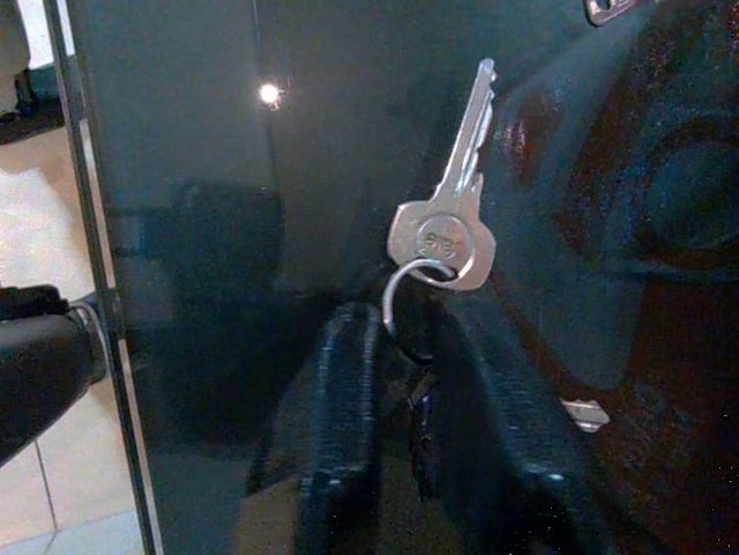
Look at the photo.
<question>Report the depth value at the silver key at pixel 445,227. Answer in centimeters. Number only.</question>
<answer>10.0</answer>
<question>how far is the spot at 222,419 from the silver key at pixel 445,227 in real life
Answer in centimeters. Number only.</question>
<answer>6.8</answer>
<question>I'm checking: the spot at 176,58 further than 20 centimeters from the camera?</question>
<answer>No</answer>
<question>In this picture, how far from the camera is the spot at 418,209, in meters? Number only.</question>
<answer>0.099</answer>
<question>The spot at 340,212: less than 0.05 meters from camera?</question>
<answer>No</answer>
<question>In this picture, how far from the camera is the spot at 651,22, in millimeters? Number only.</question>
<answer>112</answer>
